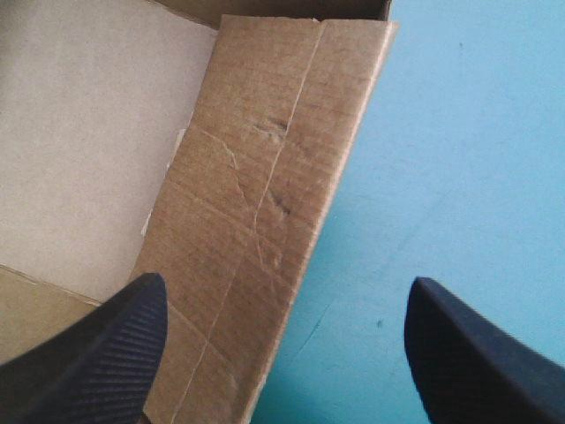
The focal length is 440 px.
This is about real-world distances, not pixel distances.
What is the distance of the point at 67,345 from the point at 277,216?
92mm

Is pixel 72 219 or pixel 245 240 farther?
pixel 72 219

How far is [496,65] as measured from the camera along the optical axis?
0.260 metres

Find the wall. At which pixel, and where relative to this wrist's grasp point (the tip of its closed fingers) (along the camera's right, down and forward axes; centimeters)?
[266, 177], offset (-0.7, -3.8, 5.0)

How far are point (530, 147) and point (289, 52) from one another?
0.554 ft

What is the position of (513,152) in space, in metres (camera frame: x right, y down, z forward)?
(0.137, -0.023, 0.260)

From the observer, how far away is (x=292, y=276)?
15.2cm

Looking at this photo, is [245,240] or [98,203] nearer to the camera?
[245,240]

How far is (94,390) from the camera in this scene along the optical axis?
8.0cm

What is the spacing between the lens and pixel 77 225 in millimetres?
257

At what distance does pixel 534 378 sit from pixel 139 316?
80mm

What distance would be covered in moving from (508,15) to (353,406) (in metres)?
0.249

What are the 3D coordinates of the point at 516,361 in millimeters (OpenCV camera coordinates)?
(42, 31, 79)

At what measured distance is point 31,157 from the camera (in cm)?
25.7

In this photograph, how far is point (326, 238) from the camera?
26.1 centimetres

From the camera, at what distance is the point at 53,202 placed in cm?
25.7

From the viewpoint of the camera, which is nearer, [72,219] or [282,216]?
[282,216]

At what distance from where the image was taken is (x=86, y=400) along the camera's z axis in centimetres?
7.6
